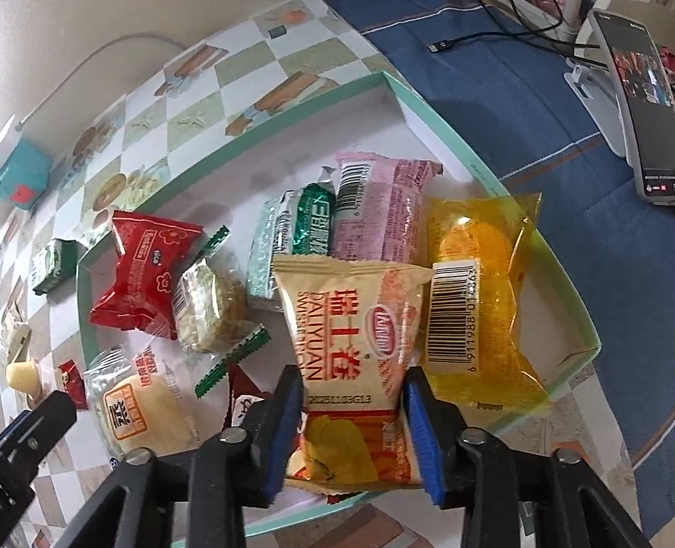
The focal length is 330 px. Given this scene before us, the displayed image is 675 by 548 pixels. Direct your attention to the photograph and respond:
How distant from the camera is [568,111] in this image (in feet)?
0.66

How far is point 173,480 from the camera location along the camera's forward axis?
62 mm

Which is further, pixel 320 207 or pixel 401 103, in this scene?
pixel 401 103

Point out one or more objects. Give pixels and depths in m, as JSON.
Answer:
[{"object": "Swiss roll packet", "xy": [354, 339], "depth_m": 0.110}, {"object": "tray", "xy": [455, 138], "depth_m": 0.176}]

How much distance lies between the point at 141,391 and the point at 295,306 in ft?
0.37

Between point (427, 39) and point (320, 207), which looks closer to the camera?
point (320, 207)

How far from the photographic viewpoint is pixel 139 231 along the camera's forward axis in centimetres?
19.5

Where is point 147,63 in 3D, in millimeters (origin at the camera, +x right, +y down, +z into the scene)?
(-270, -299, 329)

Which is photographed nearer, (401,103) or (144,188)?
(401,103)

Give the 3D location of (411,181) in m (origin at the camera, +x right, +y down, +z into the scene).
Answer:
(0.038, -0.049, 0.163)

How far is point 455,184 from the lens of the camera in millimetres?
193

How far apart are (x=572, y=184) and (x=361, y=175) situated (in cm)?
15.4

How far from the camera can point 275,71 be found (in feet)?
0.89

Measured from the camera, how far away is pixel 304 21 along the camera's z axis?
11.74 inches

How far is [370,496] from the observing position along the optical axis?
0.13 m

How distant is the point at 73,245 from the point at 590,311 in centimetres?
44.6

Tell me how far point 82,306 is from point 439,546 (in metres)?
0.30

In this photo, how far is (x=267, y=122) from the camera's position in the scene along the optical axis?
0.682 ft
